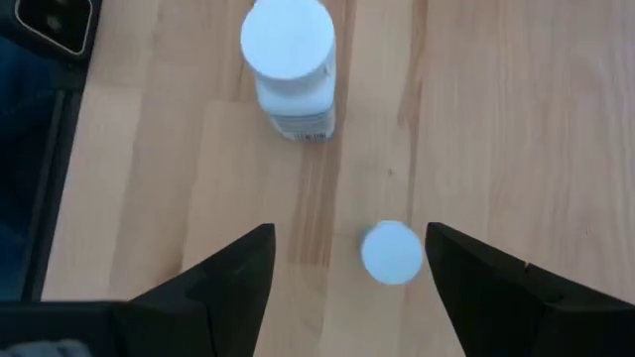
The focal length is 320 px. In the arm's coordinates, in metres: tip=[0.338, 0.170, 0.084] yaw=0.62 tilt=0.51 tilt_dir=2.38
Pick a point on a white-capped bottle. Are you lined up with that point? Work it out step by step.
White-capped bottle: pixel (288, 34)
Where the gripper would land: (350, 229)
Gap right in the picture ≈ -0.024 m
Gap up in the picture ≈ 0.080 m
Picture right, in the arm's axes = (cos(yaw), sin(yaw)) = (cos(0.62), sin(0.62)) = (0.814, 0.581)
Picture up, in the arm's axes = (-sin(yaw), cos(yaw)) = (-0.581, 0.814)
Move = gap right × picture right + gap up × picture up = -0.024 × (0.814, 0.581) + 0.080 × (-0.581, 0.814) = (-0.066, 0.051) m
Target = tip + move = (0.338, 0.170) + (-0.066, 0.051) = (0.272, 0.221) m
Length of the move = √((-0.066)² + 0.051²) = 0.083 m
Lined up (within 0.02 m)? 0.083 ≥ 0.02, so no
